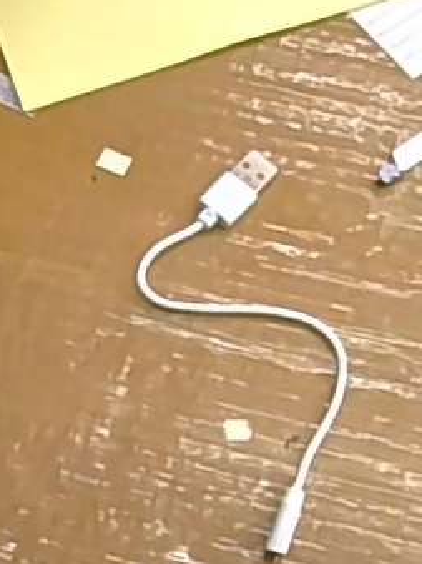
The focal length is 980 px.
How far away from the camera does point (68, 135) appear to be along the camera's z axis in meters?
0.332

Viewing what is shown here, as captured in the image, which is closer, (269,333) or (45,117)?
(269,333)

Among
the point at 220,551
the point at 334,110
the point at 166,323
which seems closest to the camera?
the point at 220,551

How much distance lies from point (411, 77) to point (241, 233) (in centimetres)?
8.8

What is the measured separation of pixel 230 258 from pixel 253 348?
3.1 cm

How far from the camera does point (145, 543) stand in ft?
0.909

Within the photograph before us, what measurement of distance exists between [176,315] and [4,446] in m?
0.065

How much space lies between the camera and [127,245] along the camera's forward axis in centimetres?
31.3

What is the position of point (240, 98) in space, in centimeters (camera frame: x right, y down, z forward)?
(1.0, -6.3, 33.5)

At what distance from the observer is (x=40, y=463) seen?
28.5 cm

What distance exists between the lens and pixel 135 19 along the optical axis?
0.351 meters

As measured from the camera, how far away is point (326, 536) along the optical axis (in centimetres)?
27.9

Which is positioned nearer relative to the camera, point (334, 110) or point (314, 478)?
point (314, 478)

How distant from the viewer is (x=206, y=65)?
13.53 inches

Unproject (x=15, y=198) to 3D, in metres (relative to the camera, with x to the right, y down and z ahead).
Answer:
(-0.064, -0.027, 0.319)

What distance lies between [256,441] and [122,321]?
5.6 cm

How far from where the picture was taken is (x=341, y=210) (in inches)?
12.62

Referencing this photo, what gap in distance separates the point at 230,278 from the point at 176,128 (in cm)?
5.8

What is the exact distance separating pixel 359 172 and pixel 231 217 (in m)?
0.046

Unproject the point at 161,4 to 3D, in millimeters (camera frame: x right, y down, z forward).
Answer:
(-18, -101, 354)

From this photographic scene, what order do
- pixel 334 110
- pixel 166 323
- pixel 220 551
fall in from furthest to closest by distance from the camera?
pixel 334 110 → pixel 166 323 → pixel 220 551

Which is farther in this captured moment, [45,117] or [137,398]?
[45,117]

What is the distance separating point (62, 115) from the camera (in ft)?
1.104
